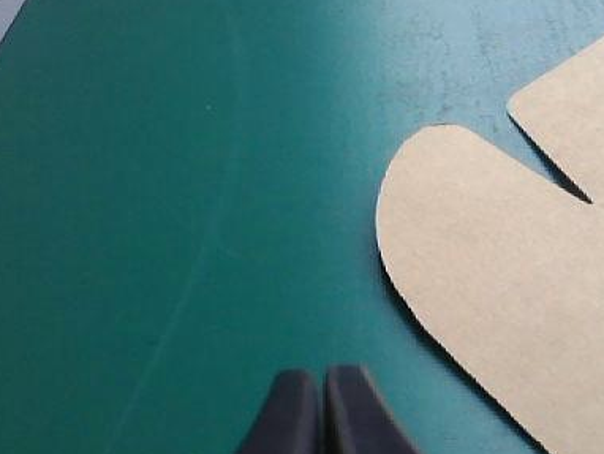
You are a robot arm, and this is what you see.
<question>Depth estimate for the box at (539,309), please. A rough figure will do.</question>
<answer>32 cm</answer>
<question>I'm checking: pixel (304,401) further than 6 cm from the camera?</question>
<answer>Yes</answer>
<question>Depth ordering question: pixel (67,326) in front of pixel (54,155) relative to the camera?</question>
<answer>Yes</answer>
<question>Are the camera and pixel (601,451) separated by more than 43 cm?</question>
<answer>No</answer>
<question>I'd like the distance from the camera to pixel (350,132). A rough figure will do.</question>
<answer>43 cm</answer>
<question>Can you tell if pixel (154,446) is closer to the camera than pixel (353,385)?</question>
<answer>No</answer>
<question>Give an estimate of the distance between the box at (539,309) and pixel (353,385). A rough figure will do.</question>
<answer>23 cm</answer>
